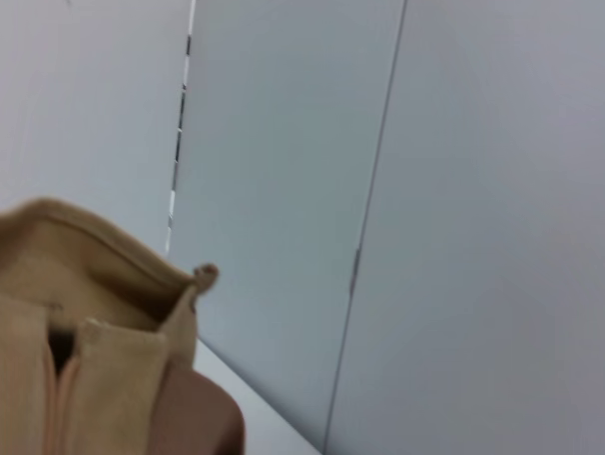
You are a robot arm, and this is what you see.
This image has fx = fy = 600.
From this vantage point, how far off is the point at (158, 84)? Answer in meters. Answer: 0.823 metres.
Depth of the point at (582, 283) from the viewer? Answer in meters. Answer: 0.403 metres.
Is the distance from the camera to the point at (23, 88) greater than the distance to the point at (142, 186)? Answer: No.
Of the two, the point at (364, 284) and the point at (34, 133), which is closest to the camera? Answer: The point at (364, 284).
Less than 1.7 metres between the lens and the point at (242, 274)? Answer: Yes.
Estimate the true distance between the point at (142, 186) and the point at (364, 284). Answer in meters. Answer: 0.408 metres.
